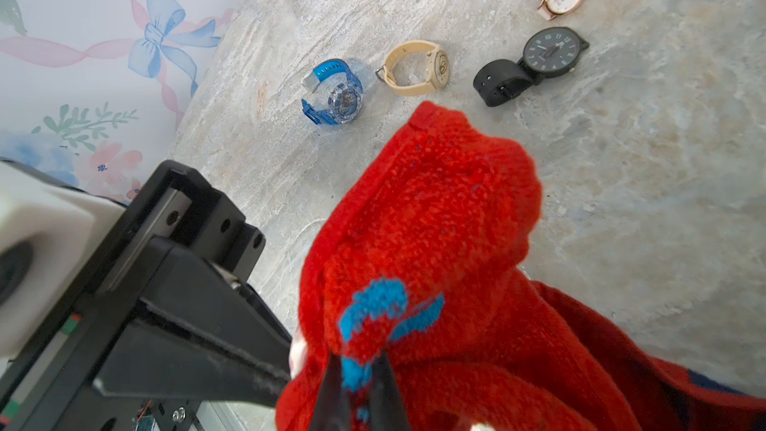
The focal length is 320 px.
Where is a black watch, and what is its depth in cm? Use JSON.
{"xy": [554, 47], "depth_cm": 24.8}
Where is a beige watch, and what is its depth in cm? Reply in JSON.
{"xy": [437, 67], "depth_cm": 28.4}
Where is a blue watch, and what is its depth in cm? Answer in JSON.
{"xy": [336, 96], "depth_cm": 32.7}
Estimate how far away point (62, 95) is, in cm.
50.0
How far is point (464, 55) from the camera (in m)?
0.301
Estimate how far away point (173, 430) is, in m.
0.348
